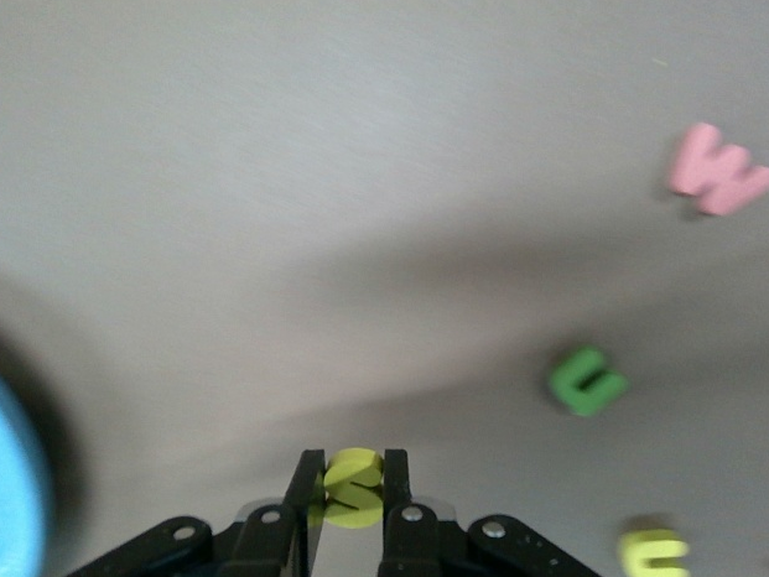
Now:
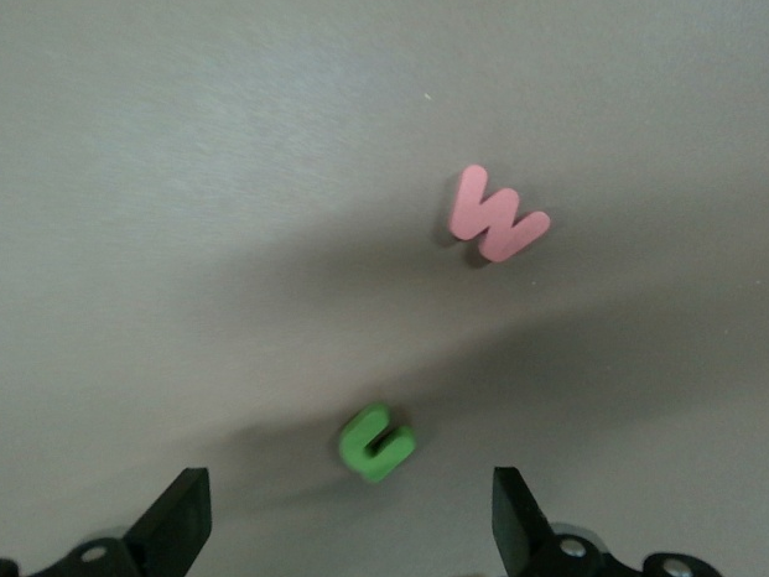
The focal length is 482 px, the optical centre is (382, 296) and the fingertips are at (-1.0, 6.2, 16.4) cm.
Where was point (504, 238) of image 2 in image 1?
[732, 193]
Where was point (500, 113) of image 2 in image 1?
[732, 71]
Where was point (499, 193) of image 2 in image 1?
[727, 150]
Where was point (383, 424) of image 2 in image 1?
[596, 362]
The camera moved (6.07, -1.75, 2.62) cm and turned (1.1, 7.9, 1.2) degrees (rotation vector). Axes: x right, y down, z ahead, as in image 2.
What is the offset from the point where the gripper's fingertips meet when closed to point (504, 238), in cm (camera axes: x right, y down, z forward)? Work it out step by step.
Same point in image 1: (732, 193)
Lens distortion: small
With the camera's turn undone = (732, 193) rotated by (-1.1, -7.9, -1.2) degrees = (636, 205)
Shift in x = 636 - 504 = 132 px
Pixels from centre = 636 - 382 = 254 px
Depth = (focal length * move right - pixels from centre * move ahead) / shift = (482 * 6.07 - 254 * 2.62) / 132 = (2925.74 - 665.48) / 132 = 2260.26 / 132 = 17.1 cm
Right of the camera = (x - centre x) * depth / focal length = (504 - 382) * 17.1 / 482 = 4.3 cm
Down from the camera = (y - centre y) * depth / focal length = (238 - 296) * 17.1 / 482 = -2.1 cm
From the fingertips = (right, down, depth) - fingertips = (4.3, -2.1, 17.1) - (-1.0, 6.2, 16.4) = (5.3, -8.3, 0.7) cm
Would closing now pinch that exact spot? no
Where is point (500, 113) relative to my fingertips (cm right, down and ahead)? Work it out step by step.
Same point in image 1: (732, 71)
Lens distortion: small
With the camera's turn undone = (732, 71) rotated by (-1.1, -7.9, -1.2) degrees = (633, 94)
Shift in x = 633 - 500 = 133 px
Pixels from centre = 633 - 382 = 251 px
Depth = (focal length * move right - pixels from centre * move ahead) / shift = (482 * 6.07 - 251 * 2.62) / 133 = (2925.74 - 657.62) / 133 = 2268.12 / 133 = 17.1 cm
Right of the camera = (x - centre x) * depth / focal length = (500 - 382) * 17.1 / 482 = 4.2 cm
Down from the camera = (y - centre y) * depth / focal length = (113 - 296) * 17.1 / 482 = -6.5 cm
From the fingertips = (right, down, depth) - fingertips = (4.2, -6.5, 17.1) - (-1.0, 6.2, 16.4) = (5.2, -12.7, 0.7) cm
Would closing now pinch that exact spot? no
